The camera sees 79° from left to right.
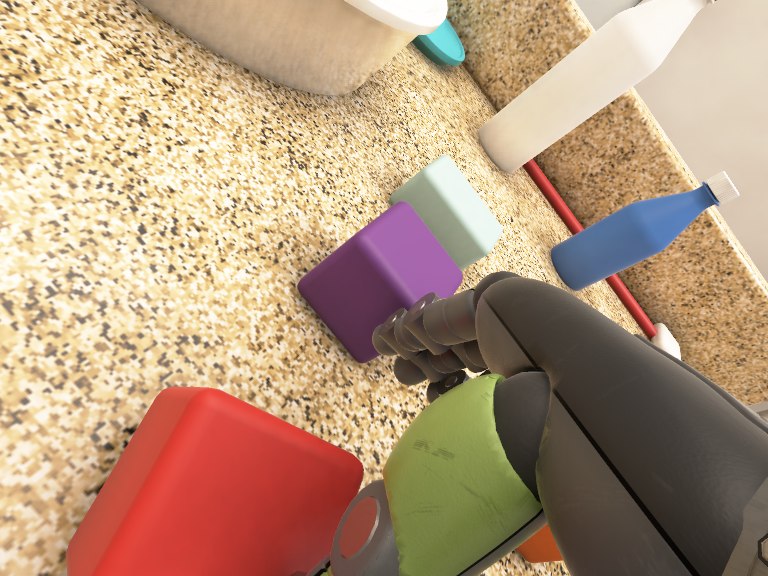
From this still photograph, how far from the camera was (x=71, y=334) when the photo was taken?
17.4 cm

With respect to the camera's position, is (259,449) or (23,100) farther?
(23,100)

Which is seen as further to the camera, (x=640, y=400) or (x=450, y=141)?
(x=450, y=141)

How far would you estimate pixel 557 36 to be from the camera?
57.9 cm

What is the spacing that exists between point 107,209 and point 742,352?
30.69 inches

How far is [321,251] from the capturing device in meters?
0.286

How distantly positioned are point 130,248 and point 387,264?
0.377 ft

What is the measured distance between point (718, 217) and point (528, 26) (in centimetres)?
34.6

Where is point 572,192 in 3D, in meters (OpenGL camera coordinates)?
(0.265, 0.134, -0.655)

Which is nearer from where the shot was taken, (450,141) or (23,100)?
(23,100)

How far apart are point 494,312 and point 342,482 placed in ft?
0.229

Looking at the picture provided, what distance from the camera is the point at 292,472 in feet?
0.432

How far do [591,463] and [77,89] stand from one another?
264 millimetres

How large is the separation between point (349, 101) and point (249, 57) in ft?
0.340

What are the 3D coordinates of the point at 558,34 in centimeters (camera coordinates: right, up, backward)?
(21.6, 31.4, -57.7)

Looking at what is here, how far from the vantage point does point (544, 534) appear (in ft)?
0.861

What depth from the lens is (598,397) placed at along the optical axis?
74 mm

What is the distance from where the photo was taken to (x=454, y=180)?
1.159 feet

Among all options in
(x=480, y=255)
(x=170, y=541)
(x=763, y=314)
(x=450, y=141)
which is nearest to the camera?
(x=170, y=541)

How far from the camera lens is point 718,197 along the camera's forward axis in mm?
444

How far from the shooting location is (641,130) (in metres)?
0.585

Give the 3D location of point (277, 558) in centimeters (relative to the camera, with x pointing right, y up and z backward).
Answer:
(-2.9, -7.3, -12.5)

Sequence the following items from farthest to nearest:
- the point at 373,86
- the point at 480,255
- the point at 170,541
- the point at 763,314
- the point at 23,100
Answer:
the point at 763,314, the point at 373,86, the point at 480,255, the point at 23,100, the point at 170,541
